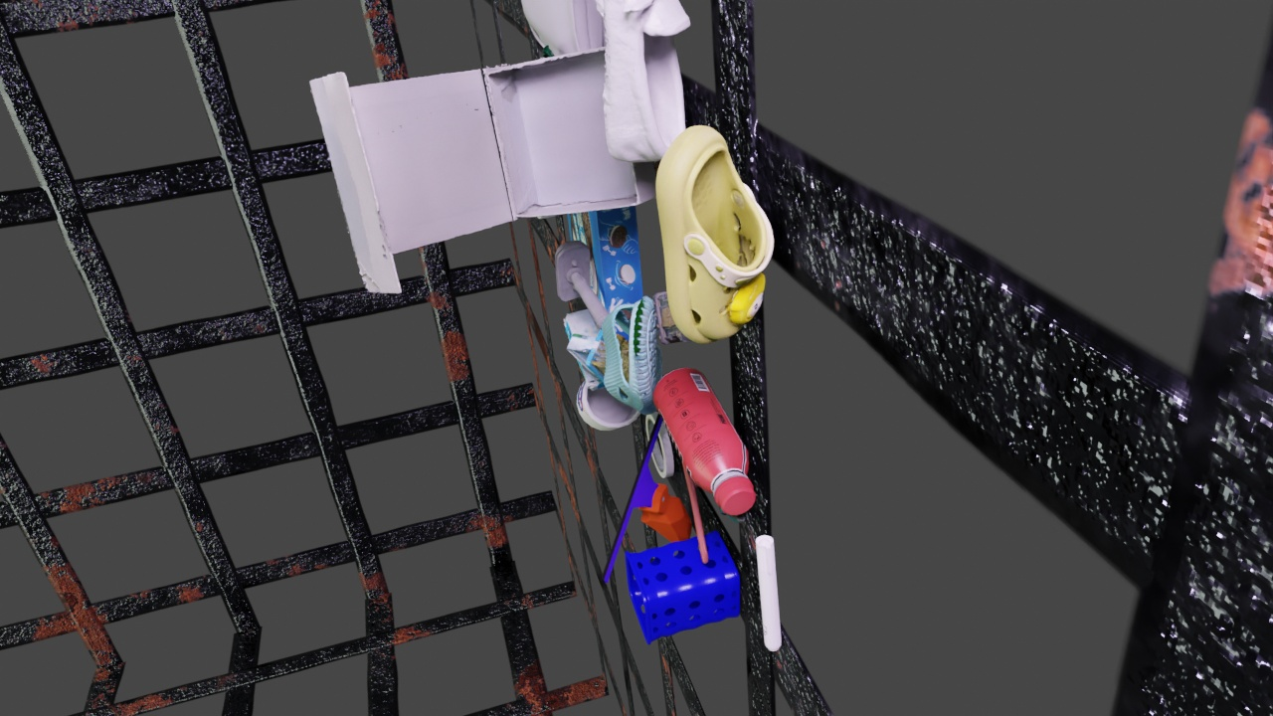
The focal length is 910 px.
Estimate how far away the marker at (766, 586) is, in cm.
89.4
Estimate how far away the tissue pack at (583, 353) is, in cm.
129.7
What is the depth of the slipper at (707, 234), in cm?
70.9
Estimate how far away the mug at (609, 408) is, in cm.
135.6
